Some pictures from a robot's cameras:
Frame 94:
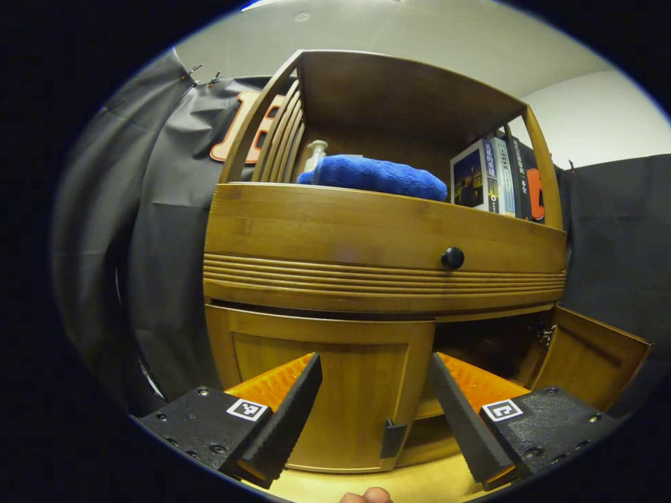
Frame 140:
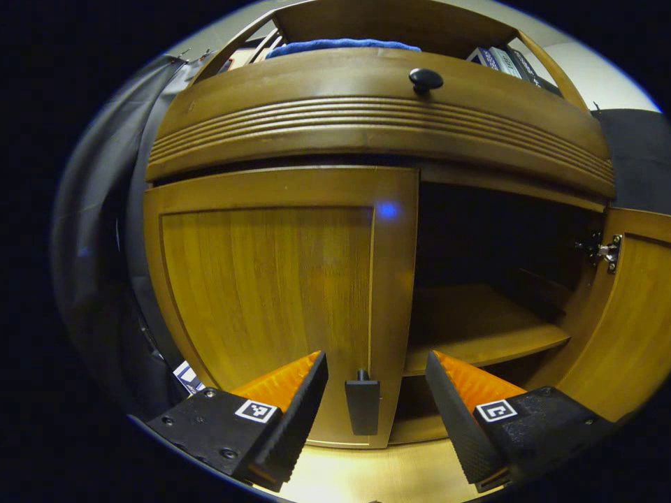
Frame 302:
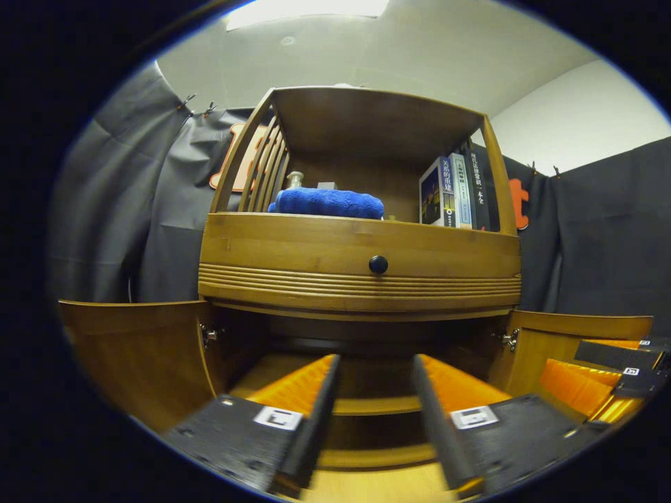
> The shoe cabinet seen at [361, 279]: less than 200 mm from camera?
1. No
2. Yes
1
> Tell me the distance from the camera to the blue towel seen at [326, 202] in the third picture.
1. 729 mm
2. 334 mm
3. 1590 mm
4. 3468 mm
2
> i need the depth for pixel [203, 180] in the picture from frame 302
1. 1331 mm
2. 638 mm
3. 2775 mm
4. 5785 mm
2
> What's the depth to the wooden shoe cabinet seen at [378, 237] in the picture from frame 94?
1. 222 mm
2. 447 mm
1
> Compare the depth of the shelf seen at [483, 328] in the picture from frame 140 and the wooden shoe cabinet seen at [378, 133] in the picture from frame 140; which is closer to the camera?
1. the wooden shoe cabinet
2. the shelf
1
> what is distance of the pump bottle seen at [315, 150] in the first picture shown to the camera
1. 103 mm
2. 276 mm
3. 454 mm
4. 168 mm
3
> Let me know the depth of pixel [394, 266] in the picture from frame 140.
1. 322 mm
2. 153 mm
2
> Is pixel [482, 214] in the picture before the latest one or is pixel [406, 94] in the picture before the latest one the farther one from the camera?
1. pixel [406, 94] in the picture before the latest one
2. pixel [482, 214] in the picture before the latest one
2
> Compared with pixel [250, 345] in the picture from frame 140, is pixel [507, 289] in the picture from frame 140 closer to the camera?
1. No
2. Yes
1
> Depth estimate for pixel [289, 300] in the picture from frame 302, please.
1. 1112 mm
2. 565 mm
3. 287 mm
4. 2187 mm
3
